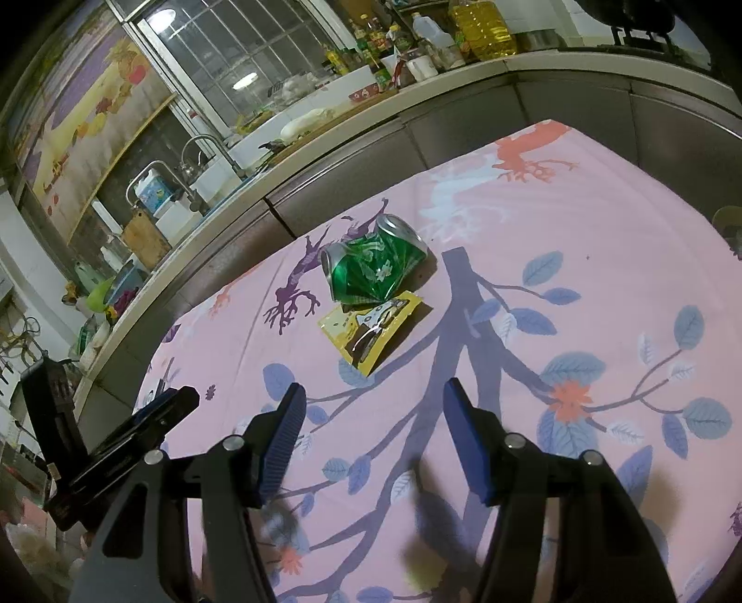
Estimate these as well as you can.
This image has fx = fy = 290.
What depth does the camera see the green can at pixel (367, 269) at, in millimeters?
About 253 millimeters from the camera.
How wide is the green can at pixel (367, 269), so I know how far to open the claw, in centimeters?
9.3 centimeters, roughly.
